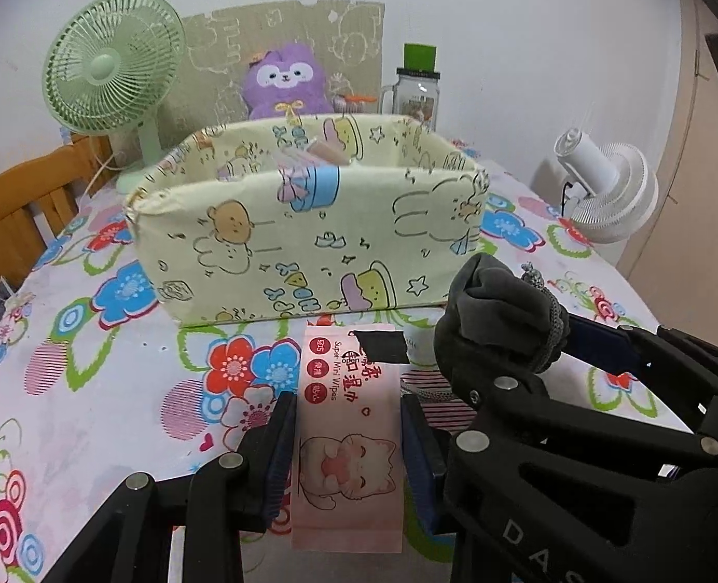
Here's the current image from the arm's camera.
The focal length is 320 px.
the depth at the point at <393, 74>? [inches] Format: JSON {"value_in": 20.5}
If you measured straight from the point at <167, 456> to the point at <135, 108> with a ruler, what would you get? [inches] Format: JSON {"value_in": 16.6}
how far apart the point at <492, 547> and the point at <178, 98>
[inches] Format: JSON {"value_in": 27.2}
